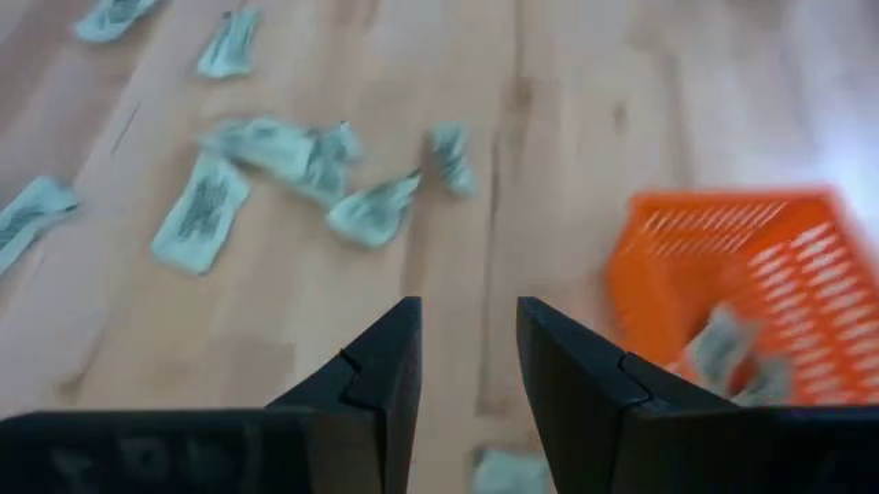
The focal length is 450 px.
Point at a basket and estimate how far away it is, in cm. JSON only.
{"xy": [758, 251], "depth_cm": 24.7}
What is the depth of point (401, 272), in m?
0.233
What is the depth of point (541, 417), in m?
0.093
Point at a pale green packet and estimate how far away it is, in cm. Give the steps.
Location: (197, 225)
Endpoints: (174, 266), (230, 165)
Size in the image = √((230 - 174)² + (266 - 165)²) = 115 px
Actual size ≈ 5.8 cm
Depth = focal length × actual size / size in the image = 450 × 5.8 / 115 = 22.7 cm
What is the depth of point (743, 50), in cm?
34.0
